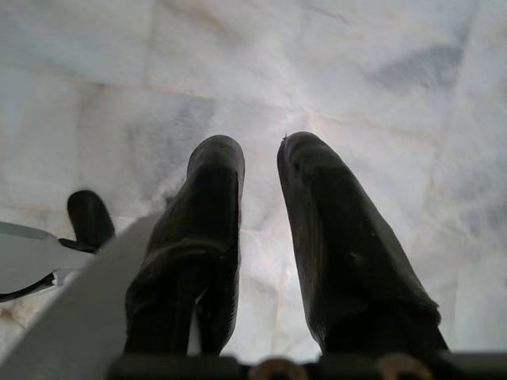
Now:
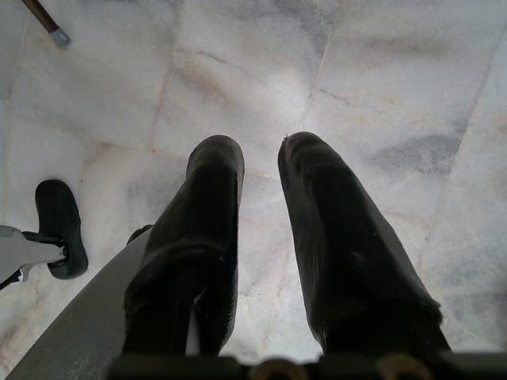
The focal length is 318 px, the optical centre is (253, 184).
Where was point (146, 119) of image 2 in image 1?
[138, 54]
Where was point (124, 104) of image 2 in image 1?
[114, 40]
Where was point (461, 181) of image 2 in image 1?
[467, 92]
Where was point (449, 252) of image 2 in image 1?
[461, 168]
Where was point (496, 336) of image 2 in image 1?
out of view
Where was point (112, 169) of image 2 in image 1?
[108, 110]
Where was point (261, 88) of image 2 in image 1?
[254, 12]
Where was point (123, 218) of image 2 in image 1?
[125, 161]
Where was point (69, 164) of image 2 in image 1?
[63, 109]
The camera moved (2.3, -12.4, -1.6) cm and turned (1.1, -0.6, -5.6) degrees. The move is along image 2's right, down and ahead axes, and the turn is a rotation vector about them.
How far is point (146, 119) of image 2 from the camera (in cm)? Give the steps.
Same point in image 1: (138, 54)
Lens distortion: small
With the camera's turn undone = (138, 54) rotated by (-1.1, 0.6, 5.6) degrees = (155, 51)
Disparity in y = 51 - 119 = -68 px
Pixels from centre = 51 - 184 = -133 px
Depth = (focal length * move down - pixels from centre * move ahead) / disparity = (318 * (-12.4) - (-133) * (-1.6)) / (-68) = (-3943.2 - 212.8) / (-68) = -4156 / (-68) = 61.1 cm
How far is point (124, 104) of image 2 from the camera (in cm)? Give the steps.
Same point in image 1: (114, 40)
Lens distortion: small
With the camera's turn undone = (114, 40) rotated by (-1.1, 0.6, 5.6) degrees = (133, 35)
Disparity in y = 35 - 104 = -69 px
Pixels from centre = 35 - 184 = -149 px
Depth = (focal length * move down - pixels from centre * move ahead) / disparity = (318 * (-12.4) - (-149) * (-1.6)) / (-69) = (-3943.2 - 238.4) / (-69) = -4181.6 / (-69) = 60.6 cm
